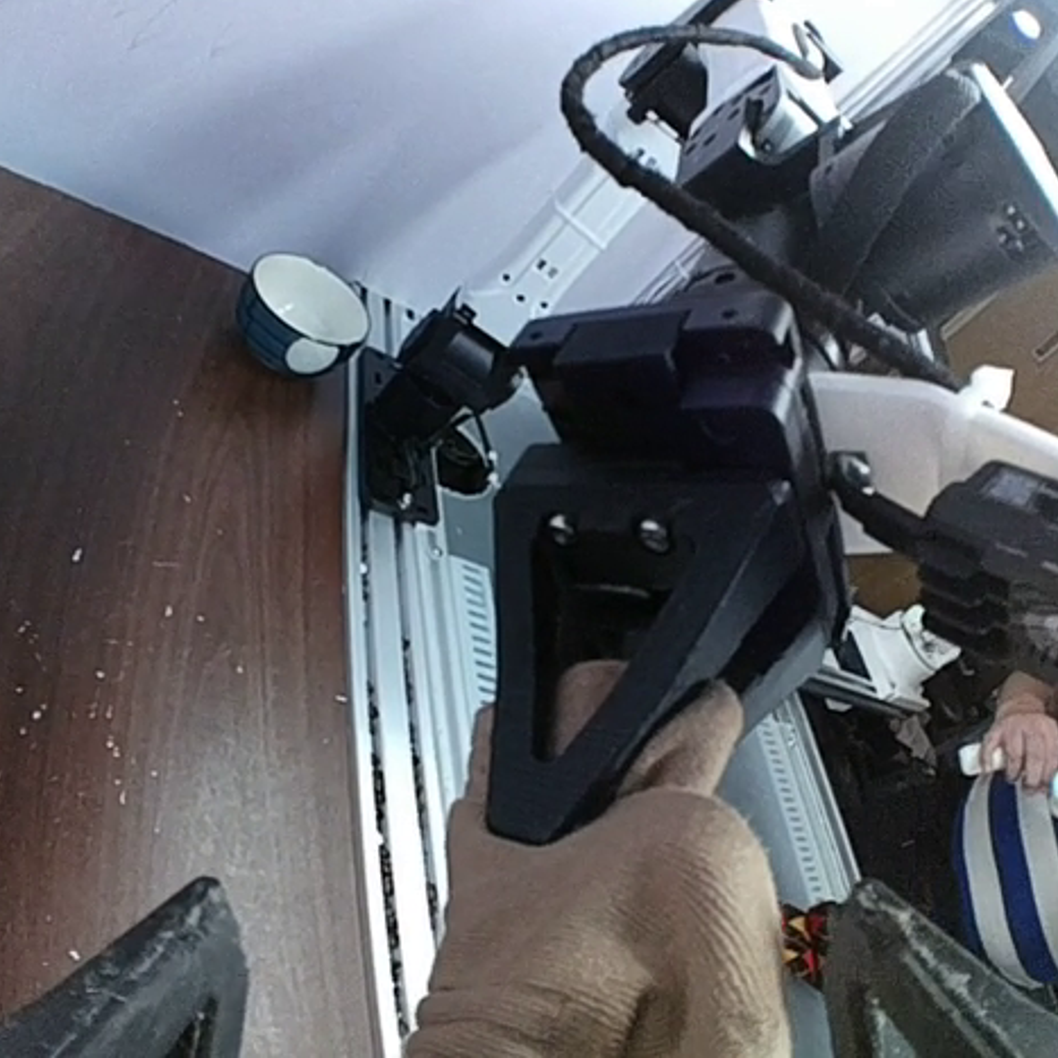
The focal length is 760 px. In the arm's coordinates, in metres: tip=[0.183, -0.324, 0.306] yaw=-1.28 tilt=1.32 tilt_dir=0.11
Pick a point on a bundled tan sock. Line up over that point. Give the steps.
Bundled tan sock: at (624, 939)
Going straight down, the gripper lands at: (494, 951)
Gap right in the image: about 0.013 m
Gap up in the image: about 0.000 m
Image right, in the arm's axes = (cos(yaw), sin(yaw)) = (cos(-1.28), sin(-1.28)) = (0.287, -0.958)
Image up, in the arm's axes = (-sin(yaw), cos(yaw)) = (0.958, 0.287)
Move = gap right * image right + gap up * image up = 0.013 * (0.287, -0.958) + 0.000 * (0.958, 0.287) = (0.004, -0.012) m
Goal = tip + move = (0.183, -0.324) + (0.004, -0.012) = (0.187, -0.336) m
Length of the move = sqrt(0.004^2 + (-0.012)^2) = 0.013 m
Already lined up (within 0.02 m)? 0.013 < 0.02, so yes
